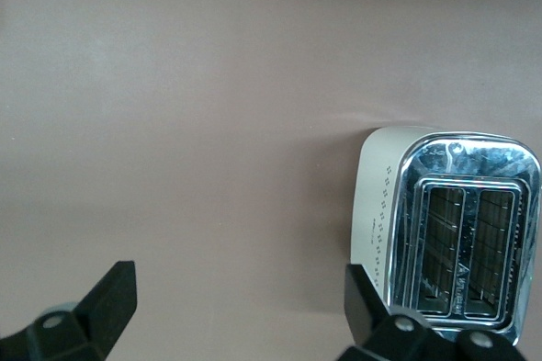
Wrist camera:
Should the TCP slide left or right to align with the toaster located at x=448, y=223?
right

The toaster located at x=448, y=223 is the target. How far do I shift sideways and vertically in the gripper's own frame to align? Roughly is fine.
21 cm right and 5 cm down

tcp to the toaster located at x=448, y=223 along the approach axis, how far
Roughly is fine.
21 cm

